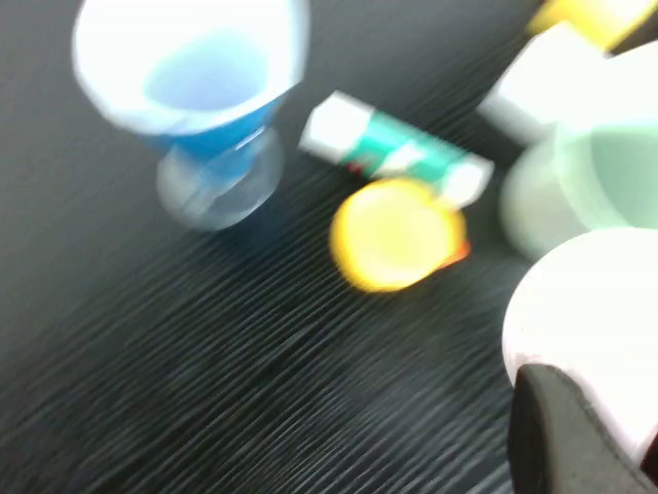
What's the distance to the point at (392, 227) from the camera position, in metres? Looks like 0.272m.
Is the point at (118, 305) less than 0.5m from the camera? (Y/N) Y.
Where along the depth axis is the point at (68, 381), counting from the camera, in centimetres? About 27.2cm from the camera.
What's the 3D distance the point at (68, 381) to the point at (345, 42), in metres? I get 0.205m.
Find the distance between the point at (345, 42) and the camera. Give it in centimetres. The camera is 31.3cm from the point at (345, 42).
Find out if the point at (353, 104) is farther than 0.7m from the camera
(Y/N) N.
